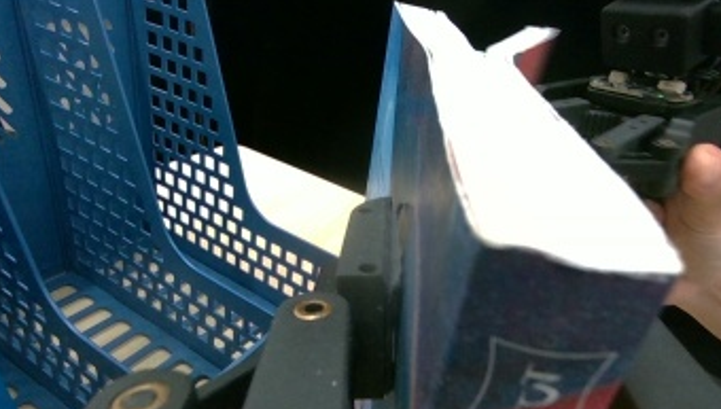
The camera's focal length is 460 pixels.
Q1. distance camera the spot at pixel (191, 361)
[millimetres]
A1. Approximately 372mm

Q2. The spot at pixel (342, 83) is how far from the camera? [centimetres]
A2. Approximately 116.2cm

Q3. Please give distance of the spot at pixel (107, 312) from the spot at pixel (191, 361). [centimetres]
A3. Approximately 9.4cm

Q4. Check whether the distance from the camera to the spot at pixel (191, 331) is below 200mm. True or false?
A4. False

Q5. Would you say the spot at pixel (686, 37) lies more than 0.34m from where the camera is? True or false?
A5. False

